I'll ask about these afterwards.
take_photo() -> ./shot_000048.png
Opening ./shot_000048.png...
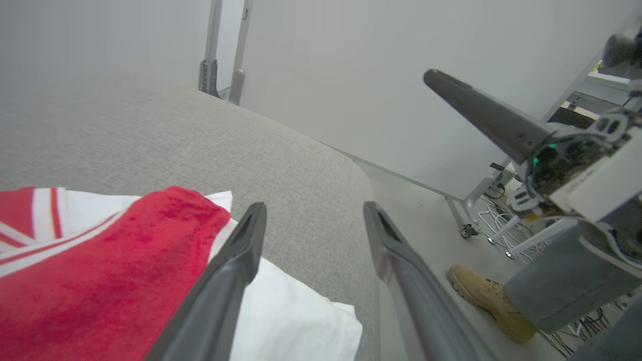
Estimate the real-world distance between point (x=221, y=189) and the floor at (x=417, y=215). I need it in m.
0.890 m
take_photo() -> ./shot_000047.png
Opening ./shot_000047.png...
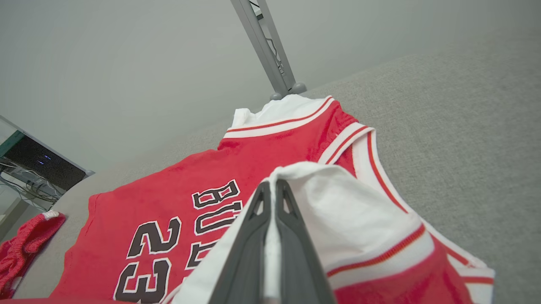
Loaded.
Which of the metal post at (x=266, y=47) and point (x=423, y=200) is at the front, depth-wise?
point (x=423, y=200)
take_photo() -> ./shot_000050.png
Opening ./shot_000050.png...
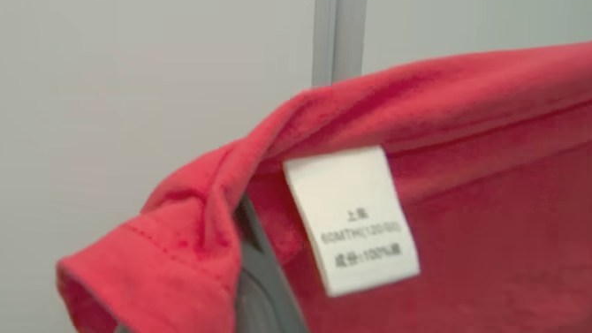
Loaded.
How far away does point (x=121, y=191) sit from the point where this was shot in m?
0.419 m
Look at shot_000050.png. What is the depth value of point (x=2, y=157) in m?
0.349 m
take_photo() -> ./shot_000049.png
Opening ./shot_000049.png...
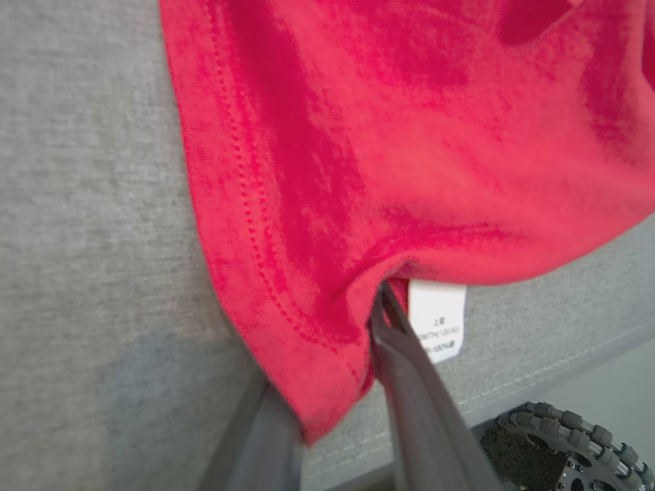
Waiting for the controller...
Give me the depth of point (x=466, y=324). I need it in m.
0.123 m
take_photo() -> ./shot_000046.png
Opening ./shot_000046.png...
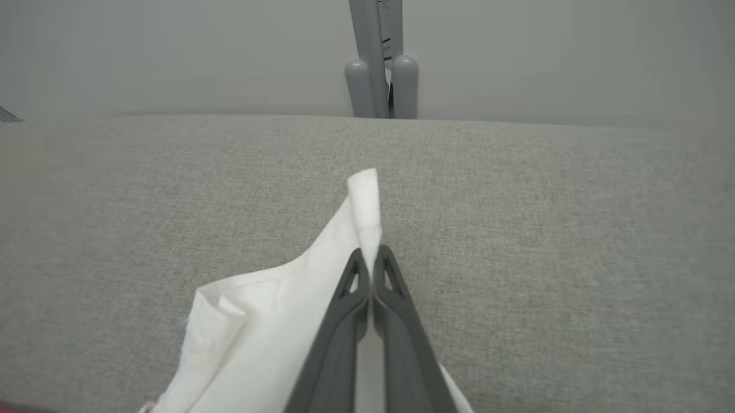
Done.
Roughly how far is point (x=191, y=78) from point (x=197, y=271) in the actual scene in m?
0.493 m
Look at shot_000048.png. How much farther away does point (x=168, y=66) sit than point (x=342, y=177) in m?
0.473 m
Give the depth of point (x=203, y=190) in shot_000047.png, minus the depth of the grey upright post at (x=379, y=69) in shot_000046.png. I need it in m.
-0.176 m
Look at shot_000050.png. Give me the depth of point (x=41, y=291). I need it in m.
0.396 m
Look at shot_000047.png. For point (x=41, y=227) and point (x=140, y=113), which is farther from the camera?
point (x=140, y=113)
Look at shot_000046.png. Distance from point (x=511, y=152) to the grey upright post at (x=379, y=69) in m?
0.322 m
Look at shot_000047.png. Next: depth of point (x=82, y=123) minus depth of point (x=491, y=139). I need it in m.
0.607 m
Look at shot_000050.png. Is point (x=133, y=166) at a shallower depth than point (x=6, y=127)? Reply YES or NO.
NO
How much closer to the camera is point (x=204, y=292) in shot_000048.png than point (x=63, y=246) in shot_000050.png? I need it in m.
0.333 m
